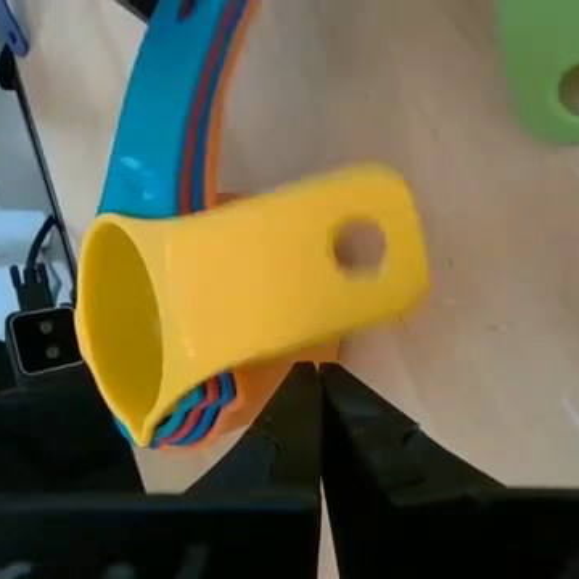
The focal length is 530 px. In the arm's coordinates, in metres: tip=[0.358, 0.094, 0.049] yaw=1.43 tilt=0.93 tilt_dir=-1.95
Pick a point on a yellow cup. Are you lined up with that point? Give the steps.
Yellow cup: pixel (245, 306)
Spot straight below the gripper: (472, 340)
Gap right in the picture ≈ -0.016 m
Gap up in the picture ≈ 0.014 m
Picture right, in the arm's axes = (cos(yaw), sin(yaw)) = (cos(1.43), sin(1.43)) = (0.140, 0.990)
Picture up, in the arm's axes = (-sin(yaw), cos(yaw)) = (-0.990, 0.140)
Move = gap right * picture right + gap up * picture up = -0.016 * (0.140, 0.990) + 0.014 * (-0.990, 0.140) = (-0.016, -0.014) m
New position = tip + move = (0.358, 0.094) + (-0.016, -0.014) = (0.342, 0.080) m
Distance to move = sqrt((-0.016)^2 + (-0.014)^2) = 0.021 m
Lined up (within 0.02 m)? 0.021 >= 0.02, so no
